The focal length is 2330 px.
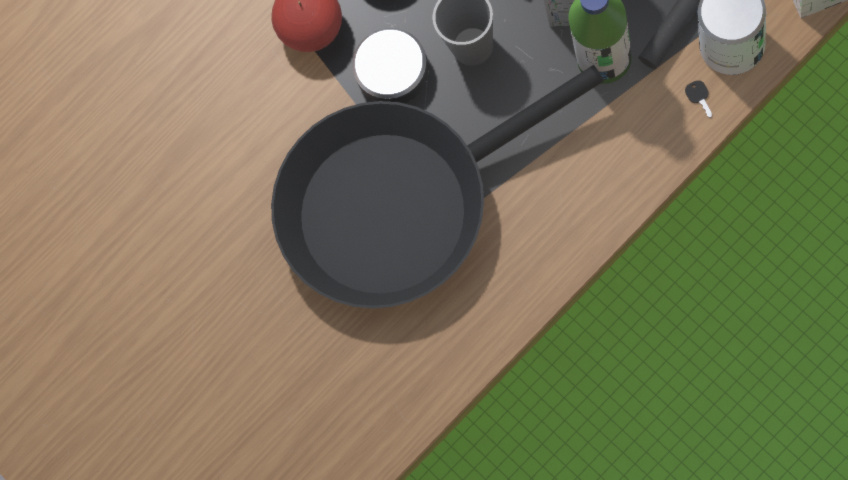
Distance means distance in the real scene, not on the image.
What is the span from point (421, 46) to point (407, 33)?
0.02 metres

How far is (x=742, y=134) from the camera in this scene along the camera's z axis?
3.40 meters

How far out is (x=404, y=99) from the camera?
2.65m

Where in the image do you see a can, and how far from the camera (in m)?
(732, 34), 2.524 m

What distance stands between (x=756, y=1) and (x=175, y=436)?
2.629 feet

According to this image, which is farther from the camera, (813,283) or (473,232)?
(813,283)

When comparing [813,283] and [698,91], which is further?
[813,283]

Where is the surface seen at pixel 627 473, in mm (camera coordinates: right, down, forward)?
(287, 330, 3290)

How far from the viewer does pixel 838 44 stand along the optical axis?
3.41 m

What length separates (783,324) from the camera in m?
3.32

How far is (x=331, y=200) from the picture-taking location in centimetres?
264.7

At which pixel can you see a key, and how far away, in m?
[698,94], 2.624 m

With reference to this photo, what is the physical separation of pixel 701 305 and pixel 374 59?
0.88 m

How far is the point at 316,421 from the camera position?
2587mm

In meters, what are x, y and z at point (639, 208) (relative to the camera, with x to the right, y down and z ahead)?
(0.241, -0.035, 2.602)

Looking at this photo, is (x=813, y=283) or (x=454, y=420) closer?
(x=454, y=420)

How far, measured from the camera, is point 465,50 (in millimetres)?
2600

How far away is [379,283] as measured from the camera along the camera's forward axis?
261.4cm

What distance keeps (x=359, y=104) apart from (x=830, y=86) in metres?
1.02
